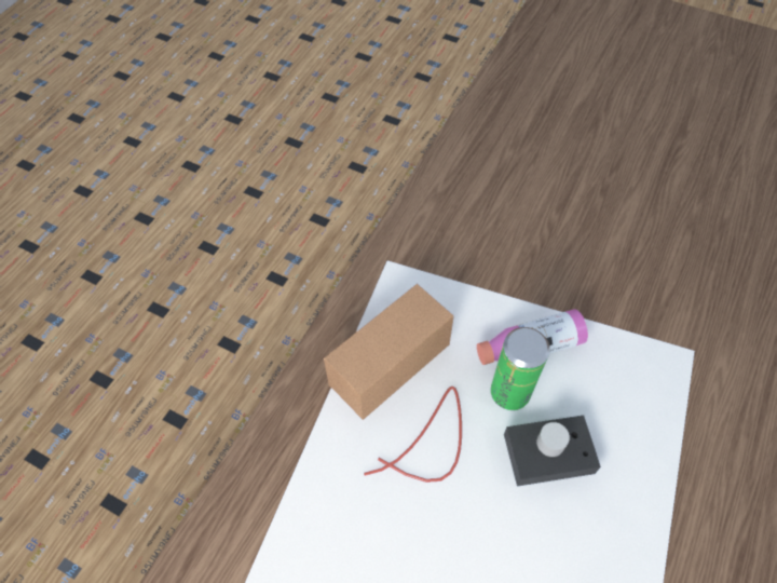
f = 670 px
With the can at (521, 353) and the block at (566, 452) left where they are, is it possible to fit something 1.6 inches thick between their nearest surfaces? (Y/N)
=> N
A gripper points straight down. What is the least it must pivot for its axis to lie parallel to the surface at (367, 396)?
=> About 1°
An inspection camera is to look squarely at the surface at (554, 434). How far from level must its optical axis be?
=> About 90°
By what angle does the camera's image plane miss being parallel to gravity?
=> About 58°
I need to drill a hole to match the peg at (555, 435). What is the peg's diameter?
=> About 1.3 inches
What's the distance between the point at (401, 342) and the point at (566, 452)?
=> About 9.4 inches
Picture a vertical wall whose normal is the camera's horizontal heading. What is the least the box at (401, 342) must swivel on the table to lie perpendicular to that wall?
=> About 48°
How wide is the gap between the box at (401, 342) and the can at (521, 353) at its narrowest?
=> About 3.0 inches
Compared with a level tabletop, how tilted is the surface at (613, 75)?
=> About 0°
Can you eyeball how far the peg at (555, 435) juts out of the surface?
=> About 1.0 inches
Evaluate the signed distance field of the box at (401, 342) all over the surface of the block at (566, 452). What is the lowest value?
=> About 5.3 inches
